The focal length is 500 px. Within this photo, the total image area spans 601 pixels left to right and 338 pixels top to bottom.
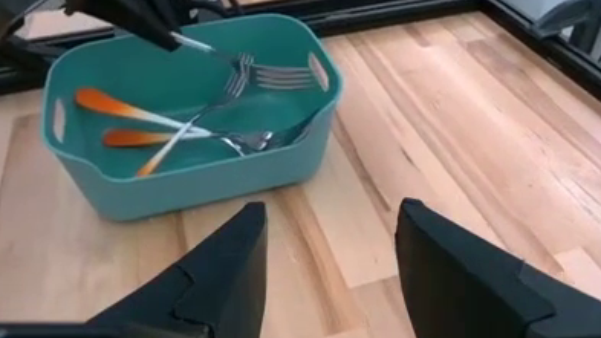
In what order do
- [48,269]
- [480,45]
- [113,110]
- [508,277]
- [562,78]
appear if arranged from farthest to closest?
[480,45], [562,78], [113,110], [48,269], [508,277]

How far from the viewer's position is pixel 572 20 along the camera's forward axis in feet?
1.677

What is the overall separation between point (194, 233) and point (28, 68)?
10.37 inches

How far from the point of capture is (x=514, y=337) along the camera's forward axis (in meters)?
0.064

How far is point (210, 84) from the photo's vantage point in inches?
17.05

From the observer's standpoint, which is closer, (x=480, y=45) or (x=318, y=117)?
(x=318, y=117)

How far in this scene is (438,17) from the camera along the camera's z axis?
58.1 centimetres

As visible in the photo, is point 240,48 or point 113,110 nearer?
point 113,110

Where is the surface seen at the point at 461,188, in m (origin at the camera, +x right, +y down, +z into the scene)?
(0.122, 0.014, 0.380)

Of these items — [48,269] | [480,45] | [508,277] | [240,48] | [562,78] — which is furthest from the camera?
[480,45]

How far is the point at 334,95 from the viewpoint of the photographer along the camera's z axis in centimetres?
35.9

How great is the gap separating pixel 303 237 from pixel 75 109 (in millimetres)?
205

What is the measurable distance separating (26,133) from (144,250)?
0.617ft

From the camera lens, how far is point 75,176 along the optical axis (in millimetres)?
317

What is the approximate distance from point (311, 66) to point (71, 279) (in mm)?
237

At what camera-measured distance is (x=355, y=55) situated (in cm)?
52.2

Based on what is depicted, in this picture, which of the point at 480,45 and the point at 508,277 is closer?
the point at 508,277

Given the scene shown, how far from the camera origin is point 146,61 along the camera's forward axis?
0.408m

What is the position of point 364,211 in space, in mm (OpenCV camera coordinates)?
(47, 30, 366)

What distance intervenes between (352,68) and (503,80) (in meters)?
0.149

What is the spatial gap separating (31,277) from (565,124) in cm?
43.7

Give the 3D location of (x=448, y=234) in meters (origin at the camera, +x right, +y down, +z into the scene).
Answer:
(0.026, 0.011, 0.088)

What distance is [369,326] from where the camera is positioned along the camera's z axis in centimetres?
30.1
